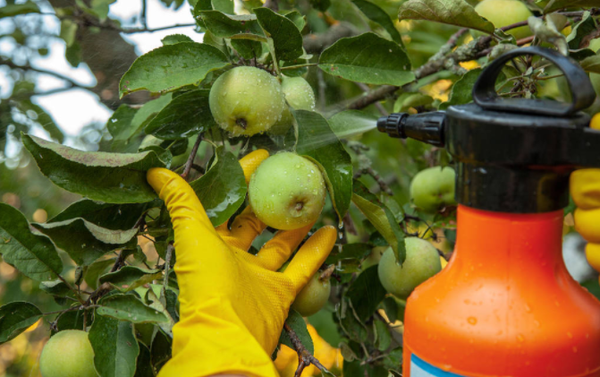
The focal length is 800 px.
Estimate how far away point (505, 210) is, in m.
0.504
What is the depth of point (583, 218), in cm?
52.3
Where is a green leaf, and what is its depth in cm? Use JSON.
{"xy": [95, 170], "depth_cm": 59.4}
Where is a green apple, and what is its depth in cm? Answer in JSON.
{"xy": [246, 100], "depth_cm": 60.9}
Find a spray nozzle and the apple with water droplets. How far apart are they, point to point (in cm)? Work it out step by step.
Spray nozzle: pixel (415, 126), depth ≈ 55.2 cm
Apple with water droplets: pixel (287, 192), depth ≈ 60.8 cm
Offset in the image plane ≈ 10.0 cm
Depth offset = 60.8 − 55.2 = 5.6 cm
Total distance = √(offset in the image plane² + depth offset²) = √(10.0² + 5.6²) = 11.5 cm
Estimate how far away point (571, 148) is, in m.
0.489
